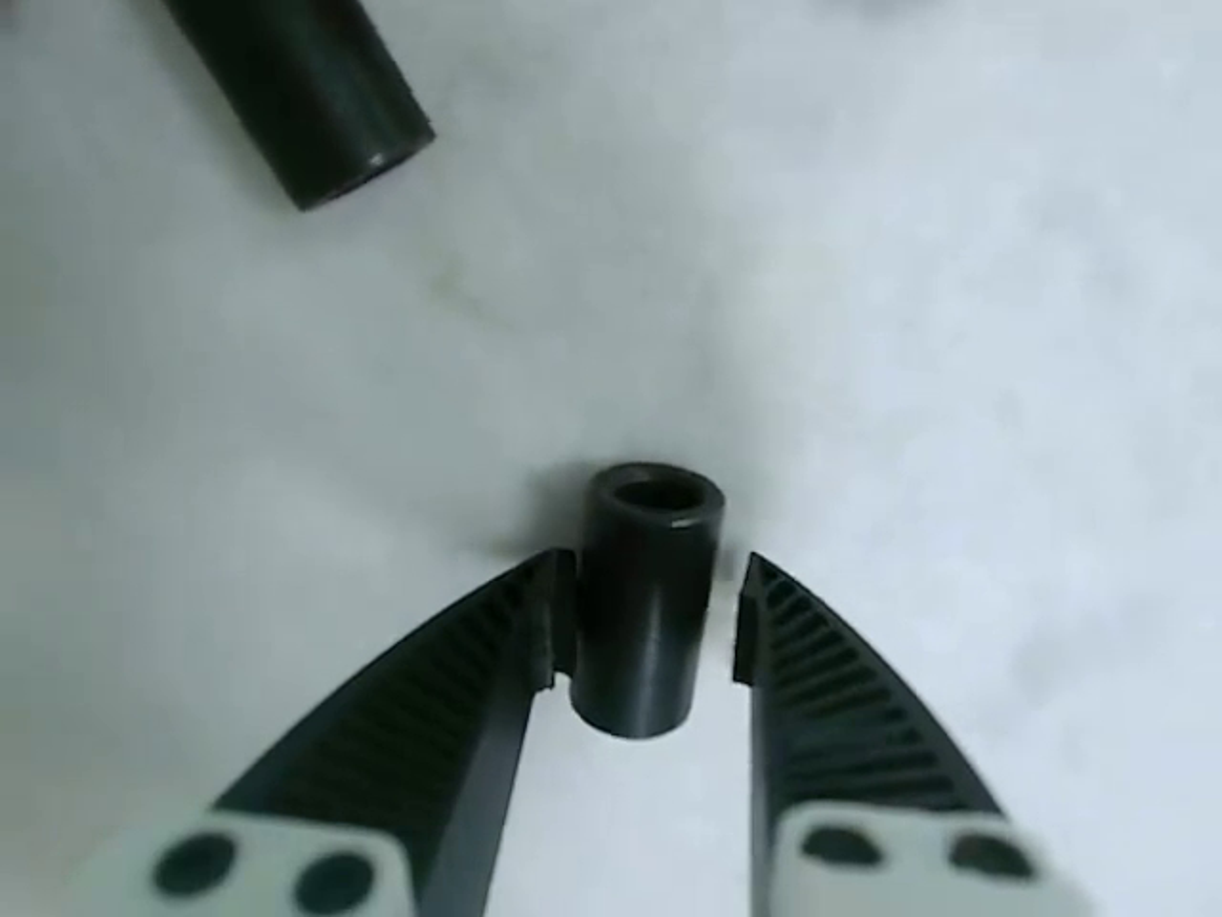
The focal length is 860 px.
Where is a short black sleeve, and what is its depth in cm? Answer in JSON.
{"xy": [648, 554], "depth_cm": 12.4}
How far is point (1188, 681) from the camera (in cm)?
15.7
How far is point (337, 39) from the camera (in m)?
0.11
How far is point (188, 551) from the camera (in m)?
0.15
